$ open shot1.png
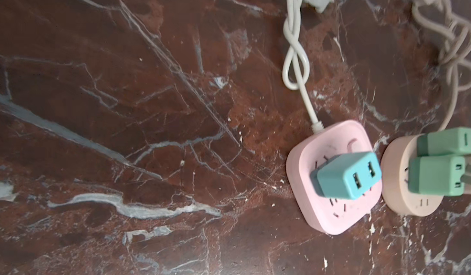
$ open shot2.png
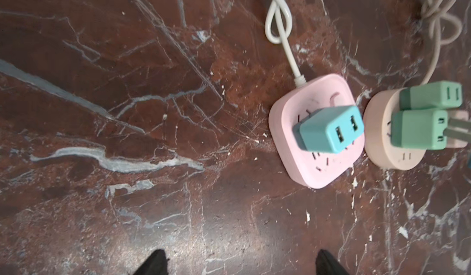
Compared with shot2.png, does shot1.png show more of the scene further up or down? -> up
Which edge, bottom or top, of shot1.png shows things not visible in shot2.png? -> top
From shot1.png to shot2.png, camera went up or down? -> down
